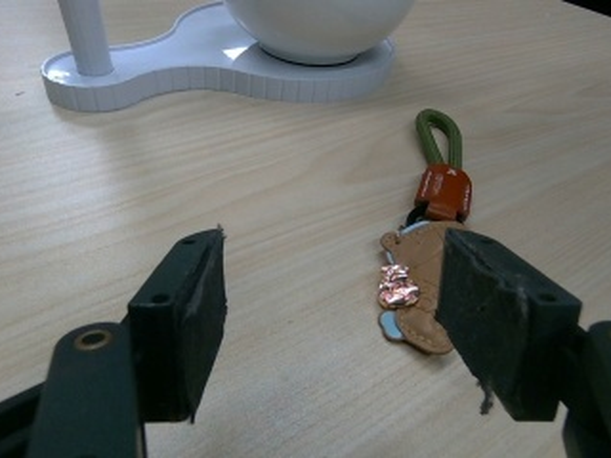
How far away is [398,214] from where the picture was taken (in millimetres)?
197

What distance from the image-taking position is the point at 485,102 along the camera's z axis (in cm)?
29.8

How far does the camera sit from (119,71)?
0.796ft

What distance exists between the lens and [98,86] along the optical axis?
8.86 inches

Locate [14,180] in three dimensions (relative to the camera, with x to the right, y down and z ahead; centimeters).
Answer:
(-13.1, -2.2, 18.4)

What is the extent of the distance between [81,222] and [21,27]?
0.769 ft

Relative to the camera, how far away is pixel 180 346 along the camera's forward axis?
0.066 meters

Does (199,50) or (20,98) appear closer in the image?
(20,98)

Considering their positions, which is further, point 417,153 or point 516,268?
point 417,153

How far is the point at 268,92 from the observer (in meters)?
0.261

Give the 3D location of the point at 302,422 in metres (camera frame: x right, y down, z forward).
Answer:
(-0.001, 0.058, 0.123)

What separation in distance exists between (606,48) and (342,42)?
335 mm

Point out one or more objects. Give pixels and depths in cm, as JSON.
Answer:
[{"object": "white stand", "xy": [210, 65], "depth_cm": 25.8}]

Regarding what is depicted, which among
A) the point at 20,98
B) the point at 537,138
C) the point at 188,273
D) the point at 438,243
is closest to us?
the point at 188,273

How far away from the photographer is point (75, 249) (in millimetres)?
160

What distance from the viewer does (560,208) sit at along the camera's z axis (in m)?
0.215

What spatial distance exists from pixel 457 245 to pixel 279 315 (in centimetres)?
7.6

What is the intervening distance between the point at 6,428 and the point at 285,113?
0.222m
